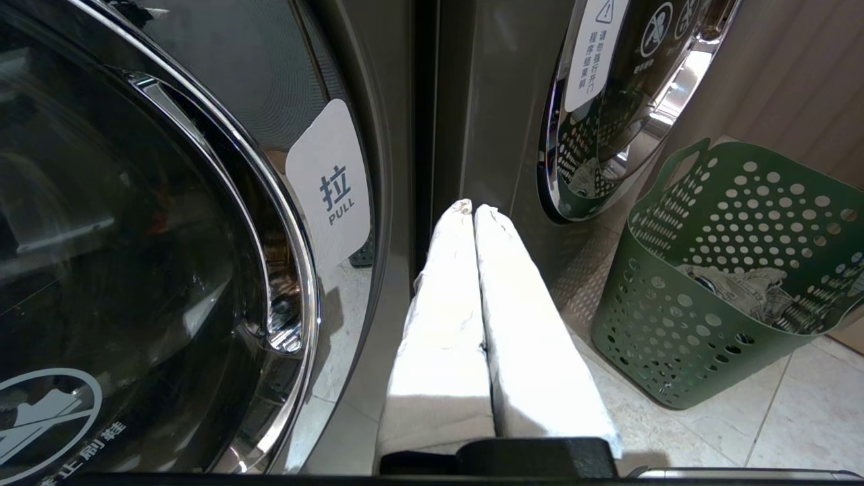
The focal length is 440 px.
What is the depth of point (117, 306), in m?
0.189
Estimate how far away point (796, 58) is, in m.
1.105
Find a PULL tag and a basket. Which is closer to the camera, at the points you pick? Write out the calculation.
PULL tag: pixel (329, 182), depth ≈ 23.5 cm
Basket: pixel (675, 324), depth ≈ 62.0 cm
Comparison: 23.5 < 62.0
Closer: PULL tag
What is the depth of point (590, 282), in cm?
94.7
